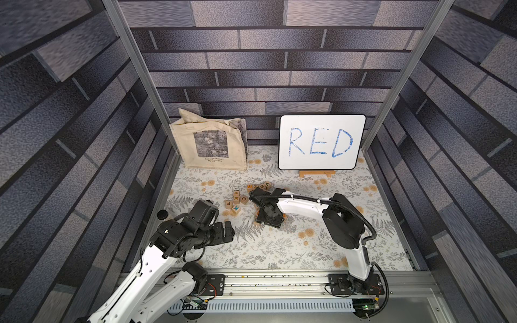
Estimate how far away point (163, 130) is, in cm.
112.0
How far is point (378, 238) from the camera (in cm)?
87.2
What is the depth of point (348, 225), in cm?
51.4
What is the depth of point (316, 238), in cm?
87.4
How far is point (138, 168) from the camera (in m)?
0.881
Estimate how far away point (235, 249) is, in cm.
84.5
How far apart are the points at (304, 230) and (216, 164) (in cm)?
58.8
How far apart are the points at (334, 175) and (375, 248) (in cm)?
39.9
